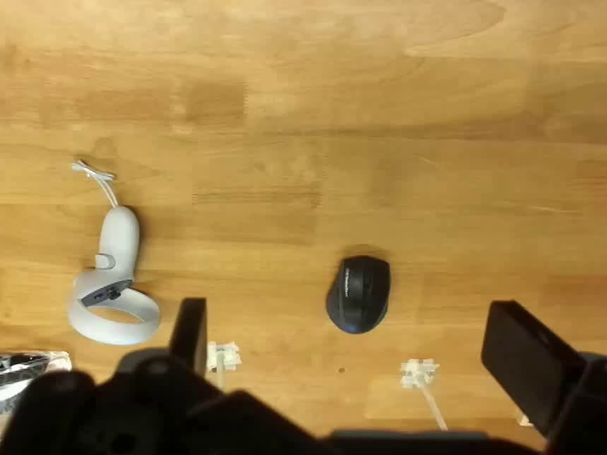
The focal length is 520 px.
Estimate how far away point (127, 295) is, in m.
0.588
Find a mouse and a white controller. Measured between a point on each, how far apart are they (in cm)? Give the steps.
Mouse: pixel (360, 295), depth ≈ 56.9 cm
White controller: pixel (119, 244), depth ≈ 53.6 cm
Difference in the image plane ≈ 26.1 cm
Depth difference = 56.9 - 53.6 = 3.3 cm
Distance = sqrt(difference in the image plane^2 + depth difference^2) = sqrt(26.1^2 + 3.3^2) = 26.3 cm
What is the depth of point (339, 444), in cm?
9.2
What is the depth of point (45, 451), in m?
0.089
